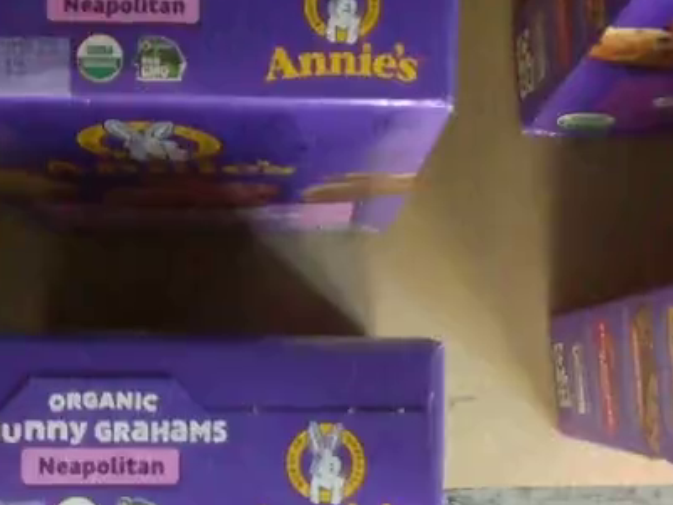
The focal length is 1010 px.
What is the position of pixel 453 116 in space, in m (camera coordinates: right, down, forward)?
(0.047, -0.055, 0.415)

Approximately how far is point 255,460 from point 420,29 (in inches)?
3.70

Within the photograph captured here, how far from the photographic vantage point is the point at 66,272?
1.328 feet

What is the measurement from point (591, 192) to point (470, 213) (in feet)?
0.157

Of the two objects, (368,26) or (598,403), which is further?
(598,403)

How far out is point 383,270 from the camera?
1.338 feet

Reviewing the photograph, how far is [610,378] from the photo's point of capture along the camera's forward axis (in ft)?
1.064

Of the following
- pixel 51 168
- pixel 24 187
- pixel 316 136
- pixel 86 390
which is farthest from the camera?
pixel 24 187

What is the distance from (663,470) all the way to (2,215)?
281 millimetres

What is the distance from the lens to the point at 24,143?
0.244m

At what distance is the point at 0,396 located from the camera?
20.0 centimetres

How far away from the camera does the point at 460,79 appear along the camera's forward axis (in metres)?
0.416

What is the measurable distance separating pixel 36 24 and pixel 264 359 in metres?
0.085

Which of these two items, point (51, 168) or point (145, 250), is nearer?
point (51, 168)

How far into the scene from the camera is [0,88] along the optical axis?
0.688 feet

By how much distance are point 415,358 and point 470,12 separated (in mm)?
249

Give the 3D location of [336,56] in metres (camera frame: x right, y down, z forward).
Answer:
(0.000, -0.040, 0.210)

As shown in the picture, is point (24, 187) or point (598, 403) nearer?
point (24, 187)

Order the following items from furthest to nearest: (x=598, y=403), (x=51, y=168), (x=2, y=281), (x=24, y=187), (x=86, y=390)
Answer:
(x=2, y=281) > (x=598, y=403) > (x=24, y=187) > (x=51, y=168) > (x=86, y=390)

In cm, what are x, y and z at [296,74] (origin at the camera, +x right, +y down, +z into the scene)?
(-0.8, -3.7, 21.0)

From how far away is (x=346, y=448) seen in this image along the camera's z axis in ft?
0.659

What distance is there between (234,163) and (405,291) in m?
0.160

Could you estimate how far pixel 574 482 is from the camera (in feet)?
1.315
